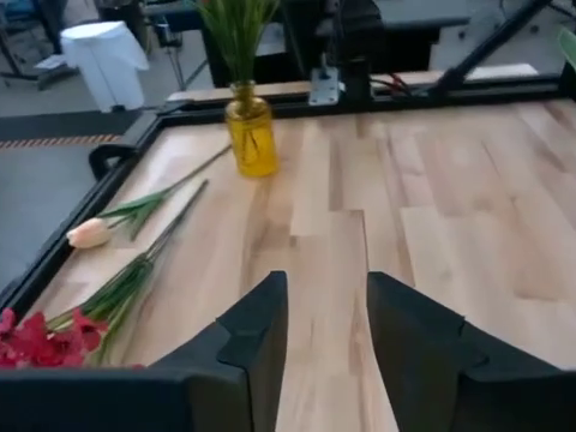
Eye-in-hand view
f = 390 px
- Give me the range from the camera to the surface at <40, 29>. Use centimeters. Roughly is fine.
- Approximately 436 centimeters.
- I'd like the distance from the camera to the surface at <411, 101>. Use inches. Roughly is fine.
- Approximately 26 inches.
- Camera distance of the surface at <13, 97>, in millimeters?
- Approximately 3722 millimeters.
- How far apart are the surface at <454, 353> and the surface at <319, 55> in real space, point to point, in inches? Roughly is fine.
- Approximately 38 inches.
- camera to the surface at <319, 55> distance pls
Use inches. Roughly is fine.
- Approximately 37 inches.
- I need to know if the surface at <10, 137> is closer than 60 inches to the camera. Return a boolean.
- False
